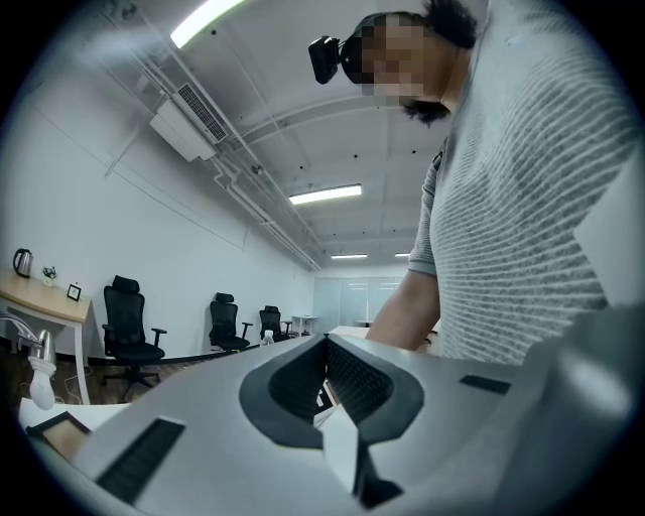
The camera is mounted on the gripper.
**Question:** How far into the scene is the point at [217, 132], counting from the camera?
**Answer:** 1.4 m

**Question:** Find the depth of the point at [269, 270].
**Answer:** 3.6 m

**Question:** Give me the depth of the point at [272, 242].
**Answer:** 3.8 m

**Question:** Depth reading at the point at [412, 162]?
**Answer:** 2.1 m

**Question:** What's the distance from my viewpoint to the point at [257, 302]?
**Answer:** 3.1 m

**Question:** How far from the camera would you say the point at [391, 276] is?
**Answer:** 4.4 m

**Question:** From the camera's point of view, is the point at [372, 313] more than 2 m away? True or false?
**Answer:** true

